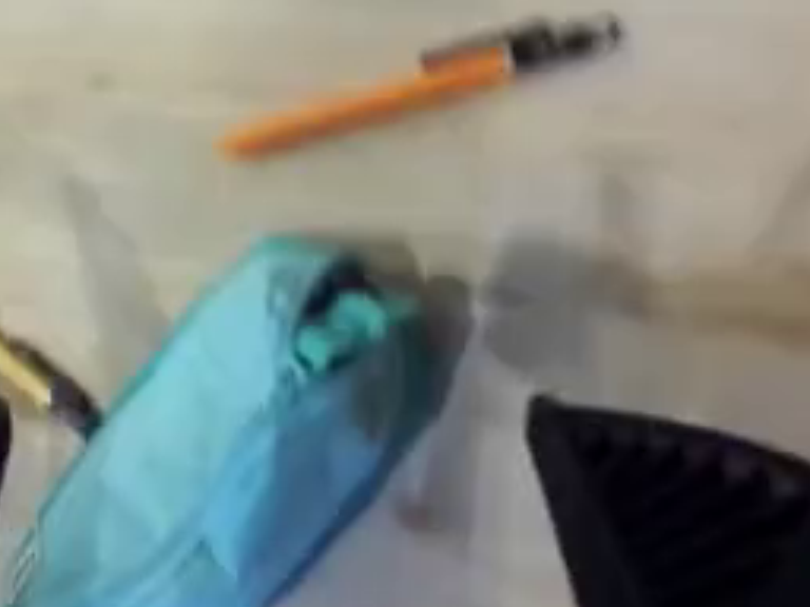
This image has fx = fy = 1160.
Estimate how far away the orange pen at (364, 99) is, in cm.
40.0
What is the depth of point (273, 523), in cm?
35.5
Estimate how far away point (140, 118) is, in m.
0.451
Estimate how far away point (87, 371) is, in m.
0.476
